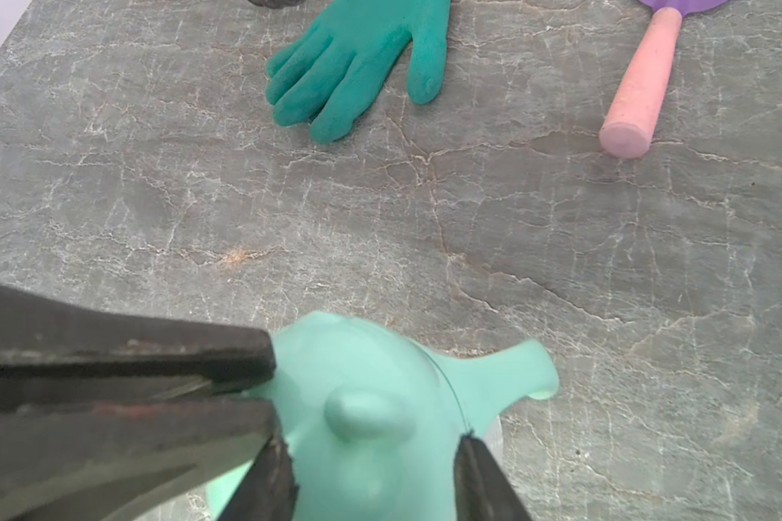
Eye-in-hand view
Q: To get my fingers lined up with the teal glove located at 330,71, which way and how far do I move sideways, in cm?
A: Left 3 cm
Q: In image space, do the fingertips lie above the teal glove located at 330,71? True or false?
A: False
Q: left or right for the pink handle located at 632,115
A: Right
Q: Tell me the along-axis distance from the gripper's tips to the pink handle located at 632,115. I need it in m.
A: 0.18 m
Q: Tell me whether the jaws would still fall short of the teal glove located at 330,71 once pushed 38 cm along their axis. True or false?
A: False
